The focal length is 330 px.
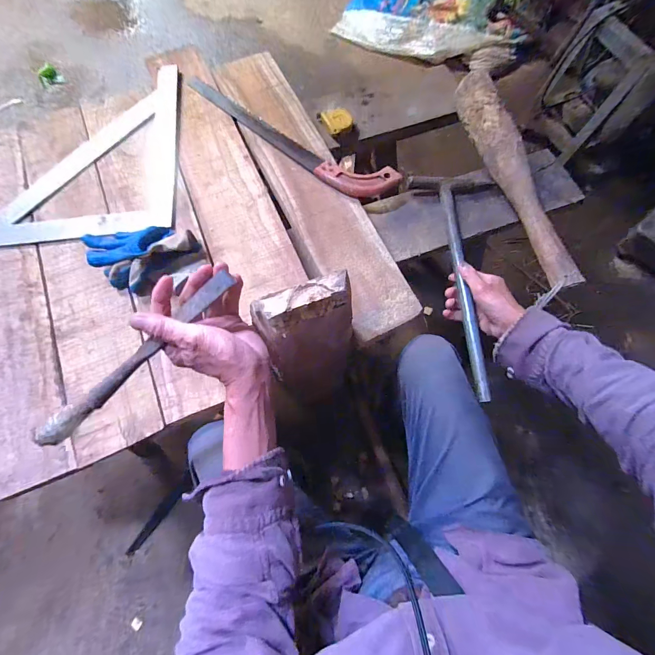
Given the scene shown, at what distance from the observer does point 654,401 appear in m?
0.35

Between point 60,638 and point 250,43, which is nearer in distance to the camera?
point 60,638

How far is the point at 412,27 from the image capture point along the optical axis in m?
1.43

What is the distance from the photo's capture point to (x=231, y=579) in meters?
0.30

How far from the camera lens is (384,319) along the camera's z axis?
52.7cm

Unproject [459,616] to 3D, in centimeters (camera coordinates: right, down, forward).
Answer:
(13.7, 29.9, 34.5)

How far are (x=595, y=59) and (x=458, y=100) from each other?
85.1cm

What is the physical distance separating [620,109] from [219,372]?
4.580 ft

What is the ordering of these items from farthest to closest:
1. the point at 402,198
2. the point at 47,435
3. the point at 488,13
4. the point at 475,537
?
1. the point at 488,13
2. the point at 402,198
3. the point at 475,537
4. the point at 47,435

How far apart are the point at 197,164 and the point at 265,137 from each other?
140 mm

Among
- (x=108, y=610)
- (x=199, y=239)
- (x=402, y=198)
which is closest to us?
(x=199, y=239)

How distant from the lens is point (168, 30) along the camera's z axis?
1570mm

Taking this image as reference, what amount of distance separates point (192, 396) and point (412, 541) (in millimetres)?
379

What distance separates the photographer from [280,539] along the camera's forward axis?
0.33 meters

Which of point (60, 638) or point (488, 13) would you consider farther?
point (488, 13)

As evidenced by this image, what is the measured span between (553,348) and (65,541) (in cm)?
130.5

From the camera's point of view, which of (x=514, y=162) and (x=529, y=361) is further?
(x=514, y=162)

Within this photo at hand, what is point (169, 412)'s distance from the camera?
0.48m

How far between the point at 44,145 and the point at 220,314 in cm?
59.6

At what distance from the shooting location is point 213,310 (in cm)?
37.7

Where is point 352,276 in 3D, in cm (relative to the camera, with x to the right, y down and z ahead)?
(4.0, -8.5, 54.9)

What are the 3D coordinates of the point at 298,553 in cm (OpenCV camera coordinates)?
(-3.0, 23.8, 35.1)

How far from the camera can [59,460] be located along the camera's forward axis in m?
0.47
